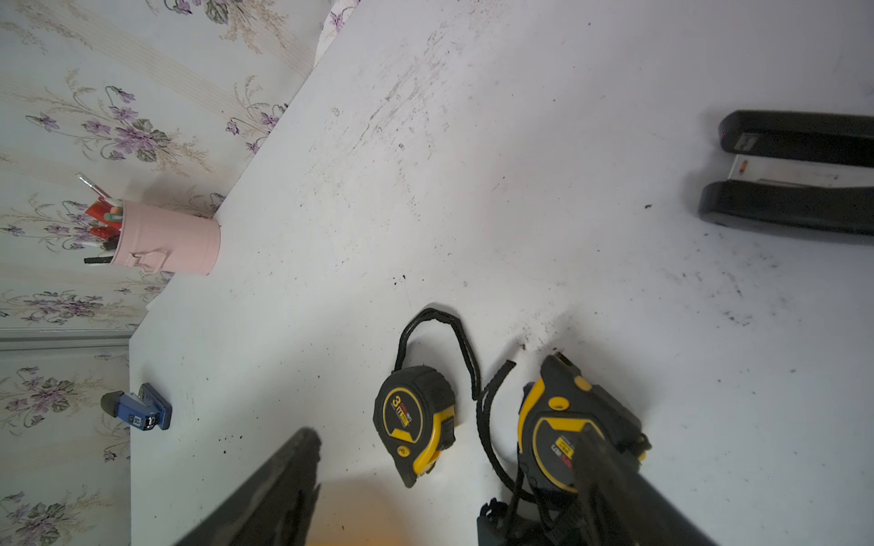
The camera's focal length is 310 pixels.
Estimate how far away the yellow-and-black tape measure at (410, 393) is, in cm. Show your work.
Actual size ~ 5.7 cm
Opposite edges: (384, 382), (454, 411)
Size in pixels = sqrt((454 - 384)**2 + (411 - 382)**2) = 76 px
Depth = focal length * actual size / size in pixels = 310 * 5.7 / 76 = 23.2 cm
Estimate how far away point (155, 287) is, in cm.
65.4
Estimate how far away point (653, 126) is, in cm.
19.0
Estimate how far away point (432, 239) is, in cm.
27.1
